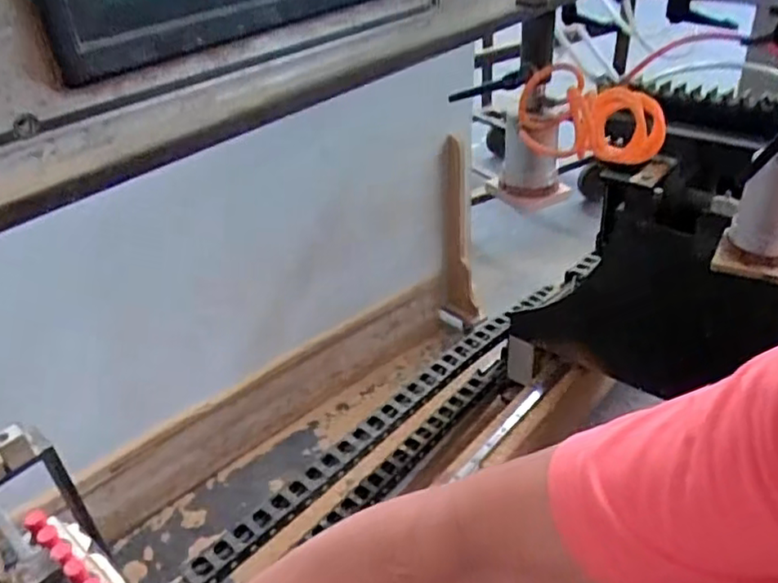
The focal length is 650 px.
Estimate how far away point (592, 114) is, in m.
0.802
